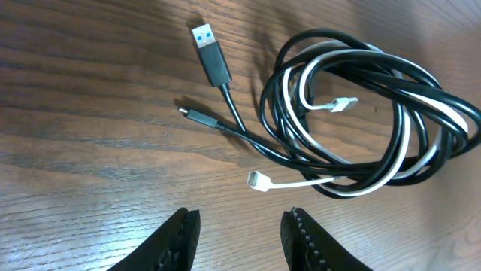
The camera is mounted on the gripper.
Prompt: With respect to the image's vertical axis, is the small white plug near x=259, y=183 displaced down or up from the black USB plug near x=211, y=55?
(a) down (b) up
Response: (a) down

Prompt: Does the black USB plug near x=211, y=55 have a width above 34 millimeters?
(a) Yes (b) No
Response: (b) No

